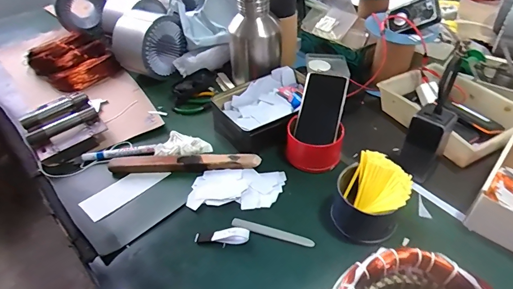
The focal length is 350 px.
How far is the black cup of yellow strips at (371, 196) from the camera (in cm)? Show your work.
Endpoints: (386, 155), (348, 238)
Actual size: about 13.9 cm
Size in pixels = sqrt((386 - 348)^2 + (238 - 155)^2) = 91 px
Depth = focal length * actual size / size in pixels = 350 * 13.9 / 91 = 53.5 cm
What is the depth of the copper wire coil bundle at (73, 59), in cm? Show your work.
Endpoints: (36, 75), (103, 43)
Actual size: about 20.2 cm
Size in pixels = sqrt((103 - 36)^2 + (75 - 43)^2) = 74 px
Depth = focal length * actual size / size in pixels = 350 * 20.2 / 74 = 95.5 cm
